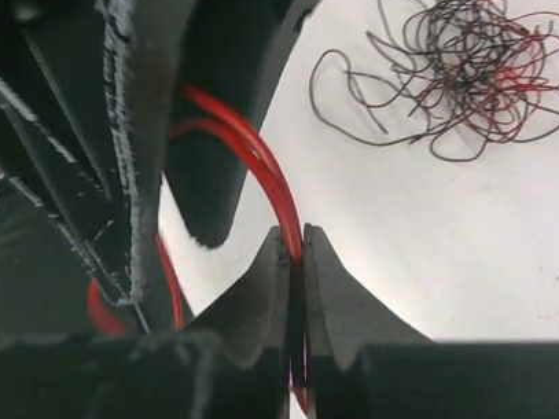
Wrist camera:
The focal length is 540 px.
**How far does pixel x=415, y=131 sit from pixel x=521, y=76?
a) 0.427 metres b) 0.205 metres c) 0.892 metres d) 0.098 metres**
d

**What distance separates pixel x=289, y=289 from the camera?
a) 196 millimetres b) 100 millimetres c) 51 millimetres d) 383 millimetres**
b

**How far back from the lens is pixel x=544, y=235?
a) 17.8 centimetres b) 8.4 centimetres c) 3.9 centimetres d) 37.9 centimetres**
d

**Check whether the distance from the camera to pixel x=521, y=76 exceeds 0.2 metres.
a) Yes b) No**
a

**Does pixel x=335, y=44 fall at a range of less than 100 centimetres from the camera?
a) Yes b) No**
a

